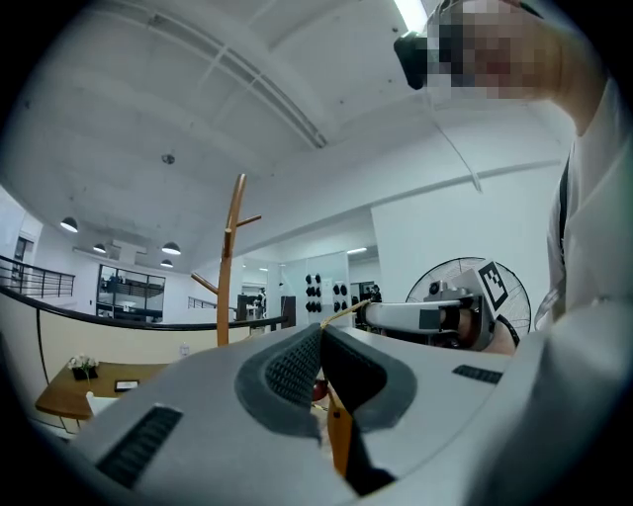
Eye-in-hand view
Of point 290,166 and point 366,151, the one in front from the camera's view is point 366,151.
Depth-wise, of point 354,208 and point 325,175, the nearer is point 354,208.
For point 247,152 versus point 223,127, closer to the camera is point 223,127.
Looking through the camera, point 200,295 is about 4.78 m away.
